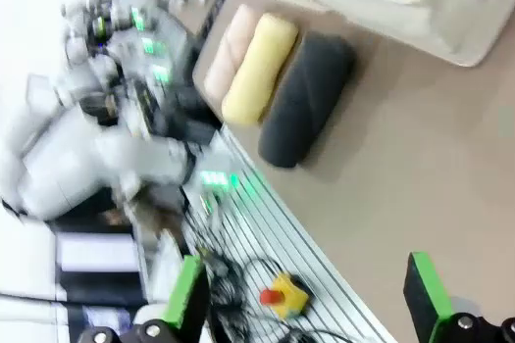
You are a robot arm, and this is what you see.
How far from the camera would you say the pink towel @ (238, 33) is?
0.748 metres
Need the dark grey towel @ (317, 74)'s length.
0.215 metres
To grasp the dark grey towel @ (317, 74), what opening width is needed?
0.085 metres
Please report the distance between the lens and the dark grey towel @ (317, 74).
0.494 metres
